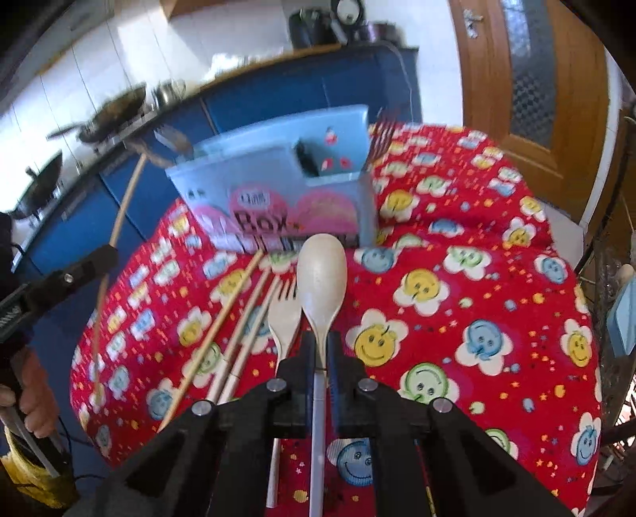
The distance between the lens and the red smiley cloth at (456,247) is 17.8 centimeters.
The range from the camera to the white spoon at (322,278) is 12.9 centimeters.
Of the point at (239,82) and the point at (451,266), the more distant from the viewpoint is the point at (239,82).
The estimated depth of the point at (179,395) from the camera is 15.2 centimeters.
